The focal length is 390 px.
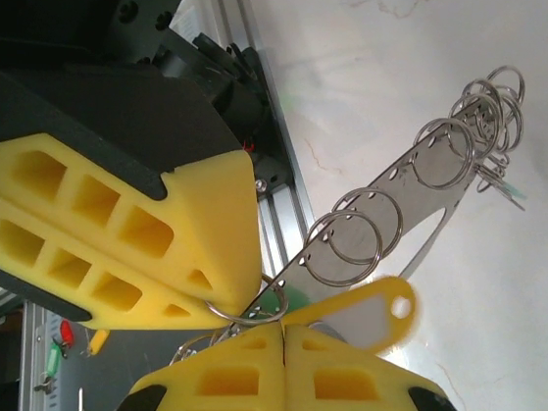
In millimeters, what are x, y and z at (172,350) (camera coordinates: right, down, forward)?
(-117, 167, 443)

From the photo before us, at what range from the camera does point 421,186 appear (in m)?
0.119

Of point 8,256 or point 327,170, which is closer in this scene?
point 8,256

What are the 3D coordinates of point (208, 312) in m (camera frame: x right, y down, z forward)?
(-0.015, 0.025, 0.089)

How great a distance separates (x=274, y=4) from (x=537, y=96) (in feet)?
1.084

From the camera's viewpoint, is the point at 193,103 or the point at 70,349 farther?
the point at 70,349

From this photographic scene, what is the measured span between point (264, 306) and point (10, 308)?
2.529ft

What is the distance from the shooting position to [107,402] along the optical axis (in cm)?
48.7

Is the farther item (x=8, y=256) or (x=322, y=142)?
(x=322, y=142)

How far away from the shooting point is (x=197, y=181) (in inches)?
3.13

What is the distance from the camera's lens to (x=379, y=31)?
38.3 cm

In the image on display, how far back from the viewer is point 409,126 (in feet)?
1.120

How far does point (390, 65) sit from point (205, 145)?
0.327m

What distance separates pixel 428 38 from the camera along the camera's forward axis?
350 mm

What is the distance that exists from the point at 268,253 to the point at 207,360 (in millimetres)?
328

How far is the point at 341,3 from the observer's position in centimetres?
42.0

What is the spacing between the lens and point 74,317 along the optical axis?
9.3 centimetres

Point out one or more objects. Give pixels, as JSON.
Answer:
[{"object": "keyring", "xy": [415, 168]}]
